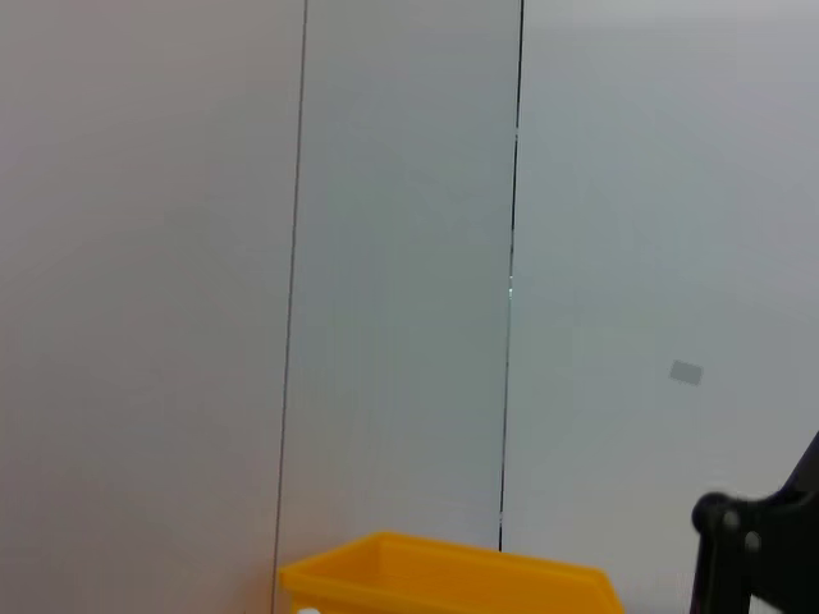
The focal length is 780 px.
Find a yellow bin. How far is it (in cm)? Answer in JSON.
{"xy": [388, 572], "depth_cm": 61.8}
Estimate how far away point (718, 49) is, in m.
0.845
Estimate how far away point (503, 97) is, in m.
0.897
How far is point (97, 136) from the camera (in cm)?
43.2
